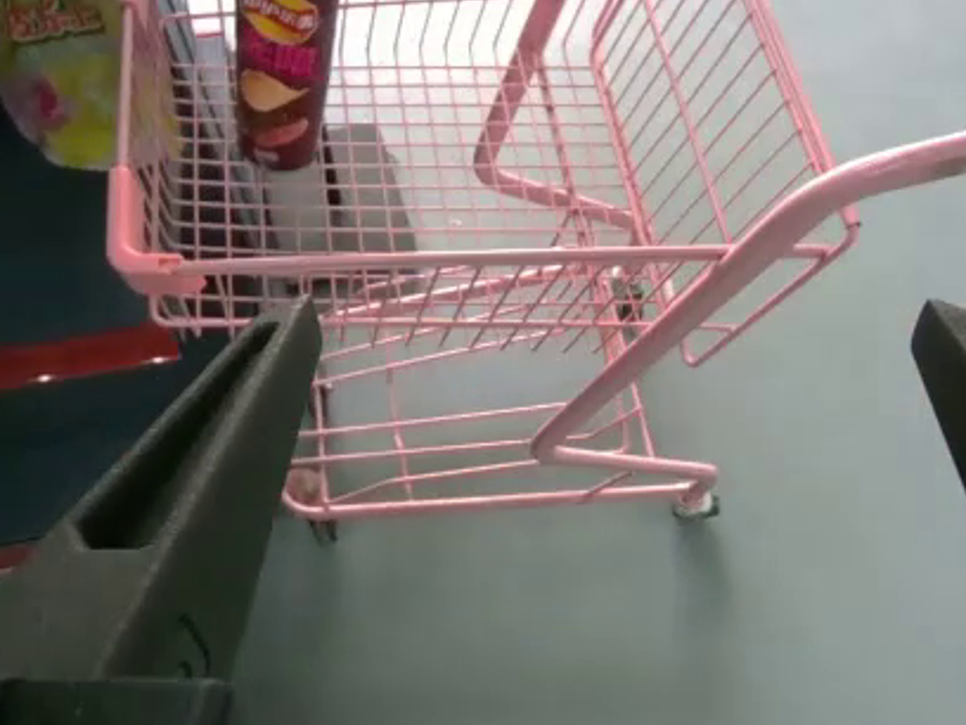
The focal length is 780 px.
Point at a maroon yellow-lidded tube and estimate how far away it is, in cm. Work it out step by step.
Pixel: (290, 55)
Endpoints: (238, 46), (333, 47)
Span in the image = sqrt((333 - 238)^2 + (47 - 46)^2) = 95 px
True span ≈ 6.3 cm
Distance = focal length * true span / span in the image = 780 * 6.3 / 95 = 51.7 cm
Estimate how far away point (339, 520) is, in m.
1.125
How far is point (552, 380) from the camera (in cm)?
127.9
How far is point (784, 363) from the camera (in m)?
1.360
